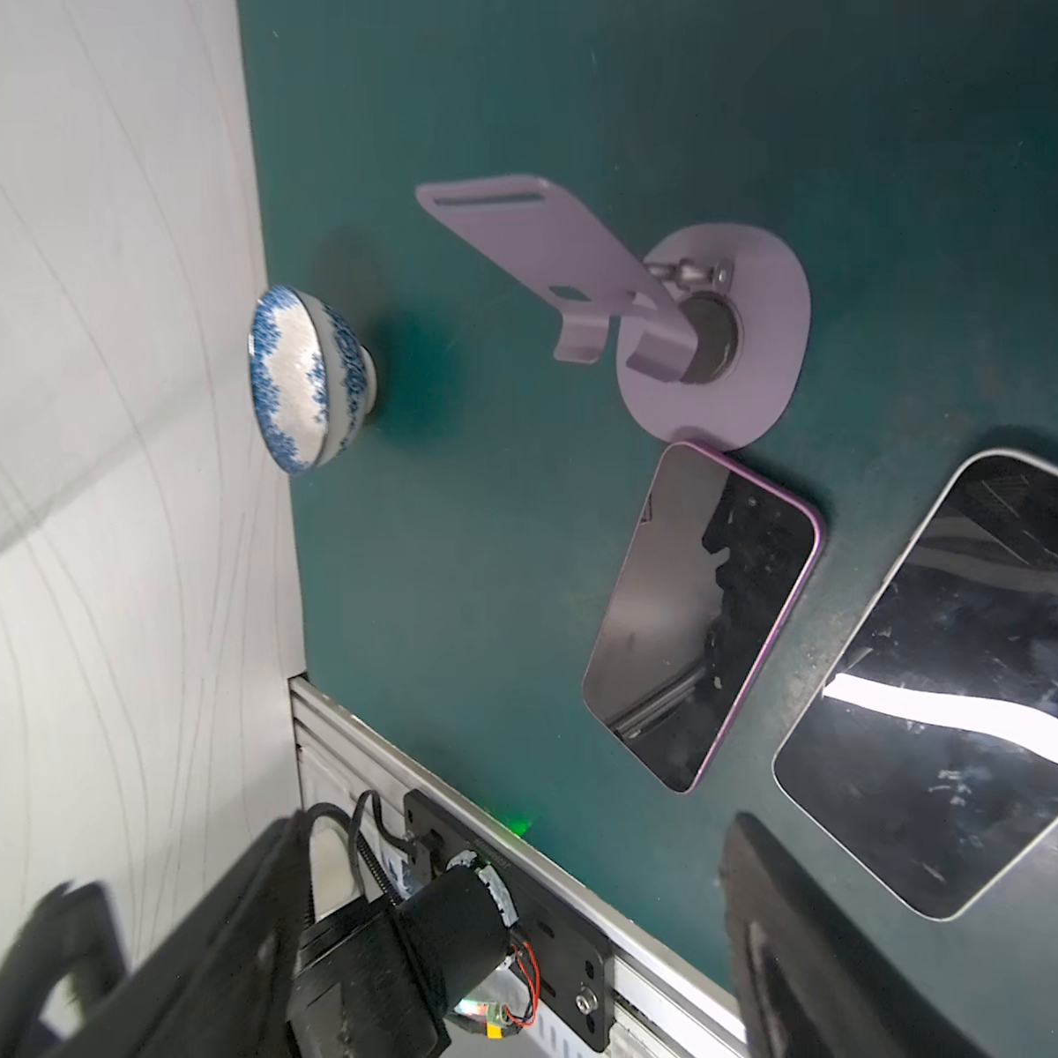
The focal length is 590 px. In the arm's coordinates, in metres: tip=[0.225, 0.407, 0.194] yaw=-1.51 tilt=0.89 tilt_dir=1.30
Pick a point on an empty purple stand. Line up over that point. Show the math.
Empty purple stand: at (663, 311)
Where the gripper would land: (887, 589)
Error right in the picture: about -0.051 m
Error up in the picture: about 0.086 m
Picture right, in the arm's axes = (cos(yaw), sin(yaw)) = (cos(-1.51), sin(-1.51)) = (0.061, -0.998)
Picture up, in the arm's axes = (-sin(yaw), cos(yaw)) = (0.998, 0.061)
Move = error right * picture right + error up * picture up = -0.051 * (0.061, -0.998) + 0.086 * (0.998, 0.061) = (0.083, 0.056) m
New position = tip + move = (0.225, 0.407) + (0.083, 0.056) = (0.308, 0.463) m
Length of the move = sqrt(0.083^2 + 0.056^2) = 0.100 m
Lined up before the move (within 0.02 m)? 0.100 >= 0.02, so no
